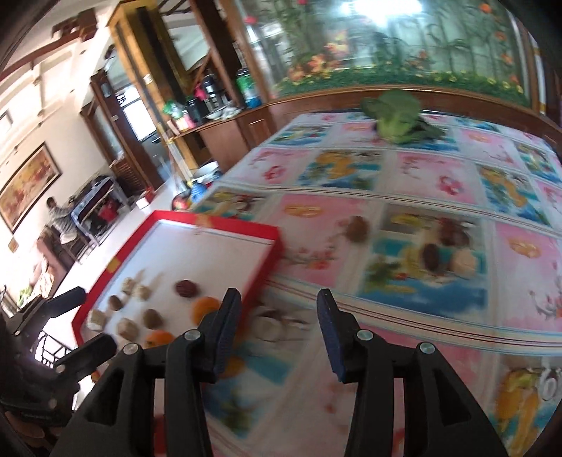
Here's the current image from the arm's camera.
**Estimate the camera's range to the point at (148,189).**
296.1 cm

**What's the camera depth reading for the point at (151,146)?**
341.0 cm

**Along the viewing direction, how far away is the point at (328,73)?**
95.7 cm

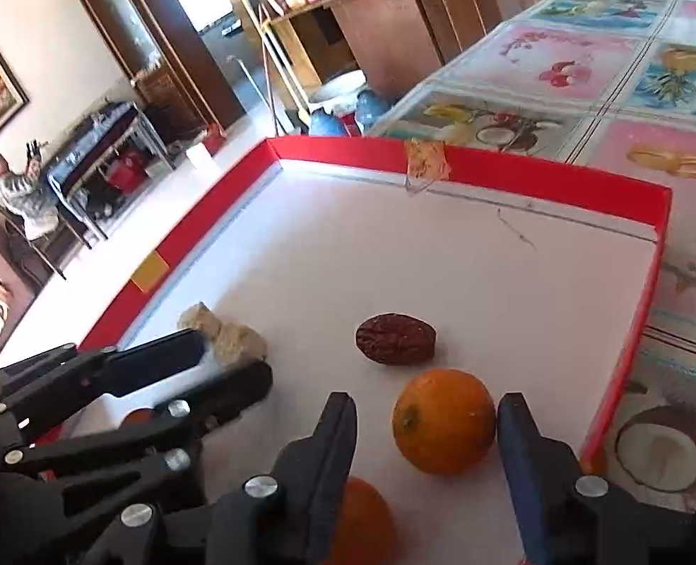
**Estimate the camera's range to the point at (557,236).**
16.5 cm

**What's the camera depth reading for the point at (403,79)?**
148.4 cm

**Along the viewing direction, how far away is the point at (167,133)?**
372.3 cm

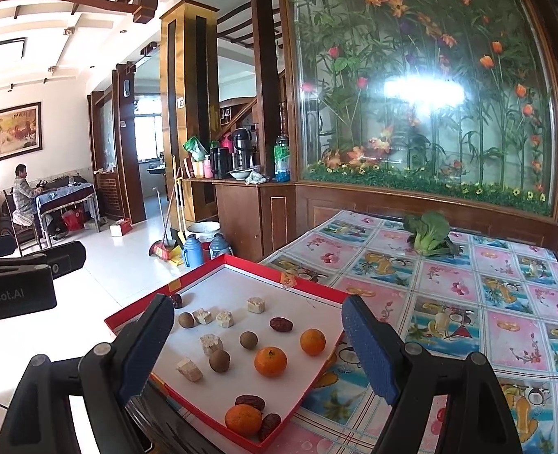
**Estimate the camera's range to the point at (92,122).**
338.6 cm

**What's the camera depth reading for the point at (74,63)?**
246.8 cm

**Along the viewing direction, how far away is the point at (99,288)?**
162.8 cm

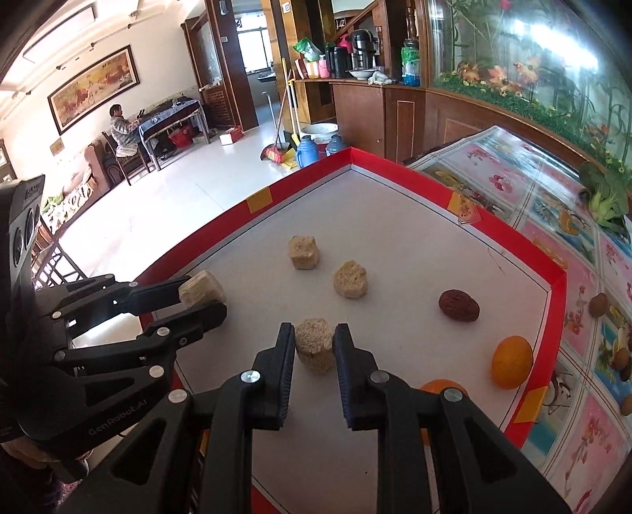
**Estimate the camera's range to the point at (132,416).**
6.1 cm

**What's the camera depth reading for the point at (308,180)?**
23.1 cm

**Along the viewing direction, how far away is the point at (286,284)?**
17.1 cm

